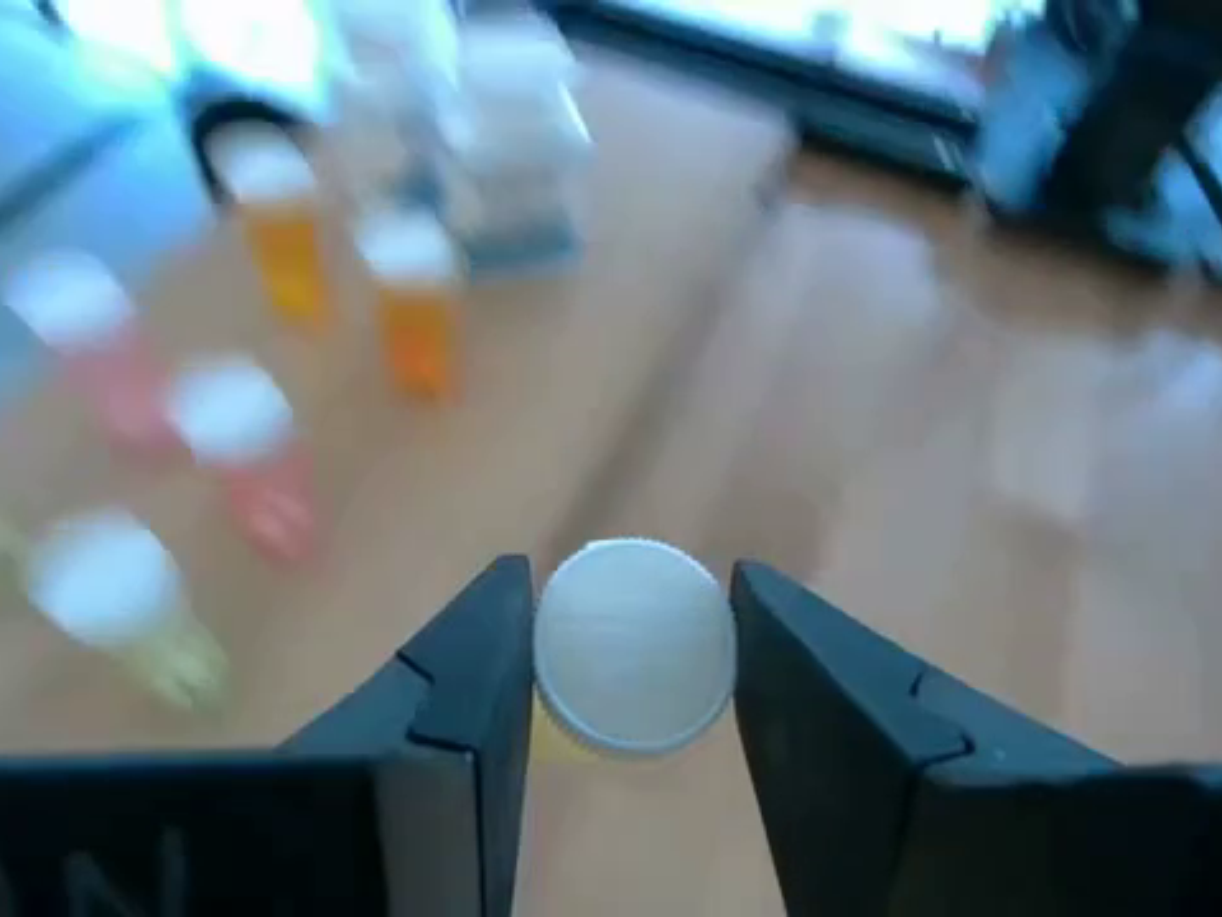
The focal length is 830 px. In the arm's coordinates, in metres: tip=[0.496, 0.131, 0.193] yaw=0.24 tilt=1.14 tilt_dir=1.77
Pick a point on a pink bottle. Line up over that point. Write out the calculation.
Pink bottle: at (227, 406)
Going straight down, the gripper lands at: (640, 609)
Gap right in the image ≈ -0.092 m
Gap up in the image ≈ 0.095 m
Image right, in the arm's axes = (cos(yaw), sin(yaw)) = (cos(0.24), sin(0.24)) = (0.971, 0.238)
Image up, in the arm's axes = (-sin(yaw), cos(yaw)) = (-0.238, 0.971)
Move = gap right * image right + gap up * image up = -0.092 * (0.971, 0.238) + 0.095 * (-0.238, 0.971) = (-0.112, 0.070) m
New position = tip + move = (0.496, 0.131) + (-0.112, 0.070) = (0.384, 0.201) m
Length of the move = sqrt((-0.112)^2 + 0.070^2) = 0.132 m
Lined up before moving (within 0.02 m)? 0.132 >= 0.02, so no
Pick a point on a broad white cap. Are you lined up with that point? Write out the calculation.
Broad white cap: at (103, 574)
Going straight down, the gripper lands at: (640, 609)
Gap right in the image ≈ -0.107 m
Gap up in the image ≈ 0.047 m
Image right, in the arm's axes = (cos(yaw), sin(yaw)) = (cos(0.24), sin(0.24)) = (0.971, 0.238)
Image up, in the arm's axes = (-sin(yaw), cos(yaw)) = (-0.238, 0.971)
Move = gap right * image right + gap up * image up = -0.107 * (0.971, 0.238) + 0.047 * (-0.238, 0.971) = (-0.115, 0.020) m
New position = tip + move = (0.496, 0.131) + (-0.115, 0.020) = (0.381, 0.151) m
Length of the move = sqrt((-0.115)^2 + 0.020^2) = 0.117 m
Lined up (within 0.02 m)? 0.117 >= 0.02, so no
